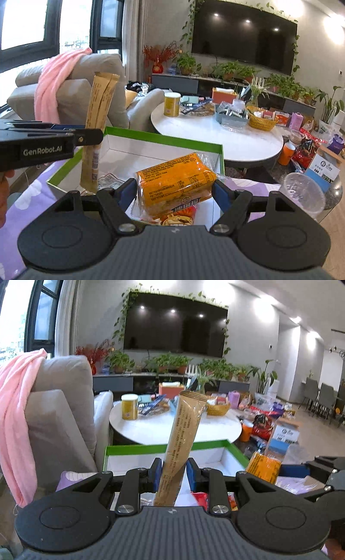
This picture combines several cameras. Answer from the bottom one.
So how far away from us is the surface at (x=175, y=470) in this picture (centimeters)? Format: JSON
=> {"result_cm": 13.8}
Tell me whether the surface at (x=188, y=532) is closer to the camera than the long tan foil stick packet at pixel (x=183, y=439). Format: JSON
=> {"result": true}
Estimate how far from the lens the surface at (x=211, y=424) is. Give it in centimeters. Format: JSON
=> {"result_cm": 85.5}
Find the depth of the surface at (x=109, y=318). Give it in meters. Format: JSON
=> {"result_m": 1.834}
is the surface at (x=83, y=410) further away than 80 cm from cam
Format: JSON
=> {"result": false}
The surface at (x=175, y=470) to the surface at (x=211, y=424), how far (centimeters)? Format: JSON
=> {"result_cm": 74.7}
